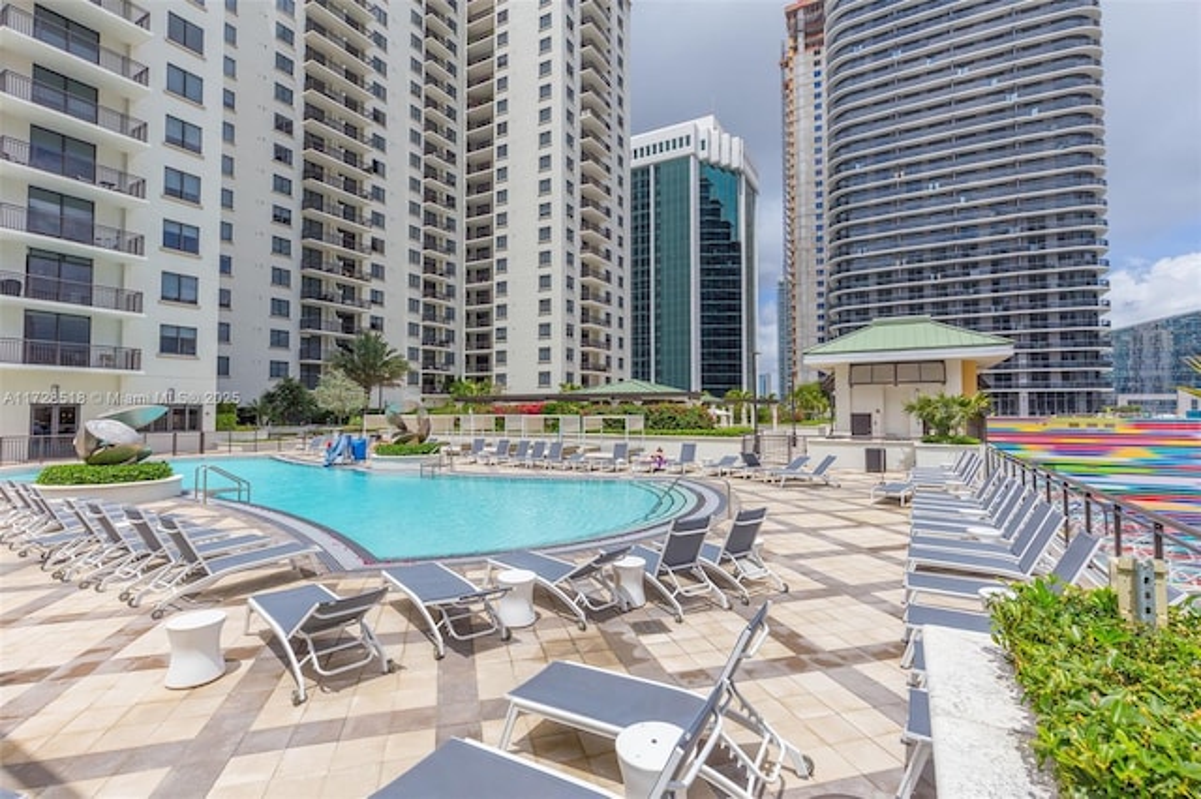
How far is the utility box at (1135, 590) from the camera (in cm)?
252.7
